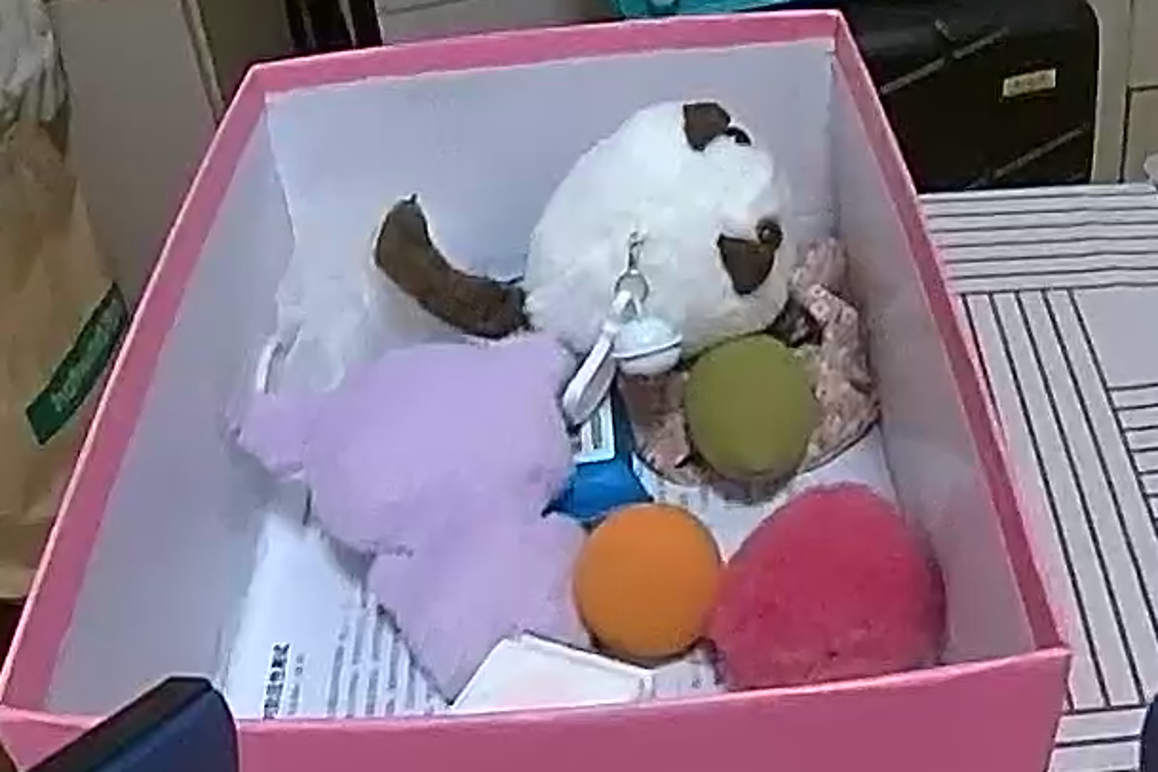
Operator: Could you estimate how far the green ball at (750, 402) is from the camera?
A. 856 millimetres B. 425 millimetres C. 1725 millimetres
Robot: B
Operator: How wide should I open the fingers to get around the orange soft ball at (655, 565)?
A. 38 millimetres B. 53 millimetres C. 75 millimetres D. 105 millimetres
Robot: A
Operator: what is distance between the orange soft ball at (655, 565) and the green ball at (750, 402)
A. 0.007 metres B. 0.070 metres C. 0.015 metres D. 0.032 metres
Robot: B
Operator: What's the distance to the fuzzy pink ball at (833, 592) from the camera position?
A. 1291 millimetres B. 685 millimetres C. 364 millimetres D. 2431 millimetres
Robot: C
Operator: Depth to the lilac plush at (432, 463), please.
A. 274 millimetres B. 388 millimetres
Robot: B
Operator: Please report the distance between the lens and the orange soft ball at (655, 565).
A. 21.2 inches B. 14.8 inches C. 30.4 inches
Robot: B
